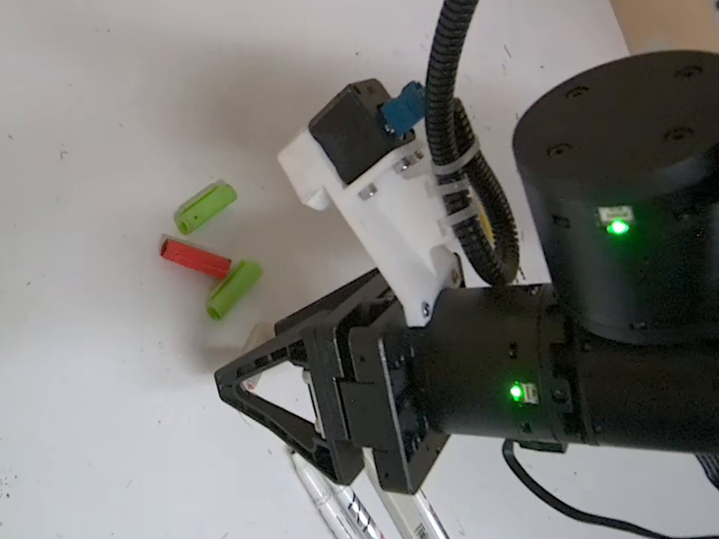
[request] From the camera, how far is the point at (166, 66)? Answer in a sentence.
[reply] Measured from the camera, the point at (166, 66) is 36.7 cm away.
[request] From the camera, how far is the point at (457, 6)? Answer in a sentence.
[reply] Measured from the camera, the point at (457, 6) is 18.6 cm away.
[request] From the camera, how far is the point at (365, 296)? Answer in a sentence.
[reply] Measured from the camera, the point at (365, 296) is 26.8 cm away.
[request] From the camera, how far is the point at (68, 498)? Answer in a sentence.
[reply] Measured from the camera, the point at (68, 498) is 26.4 cm away.
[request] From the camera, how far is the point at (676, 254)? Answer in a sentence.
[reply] Measured from the camera, the point at (676, 254) is 18.8 cm away.
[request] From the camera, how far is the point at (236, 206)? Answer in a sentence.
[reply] Measured from the camera, the point at (236, 206) is 37.1 cm away.
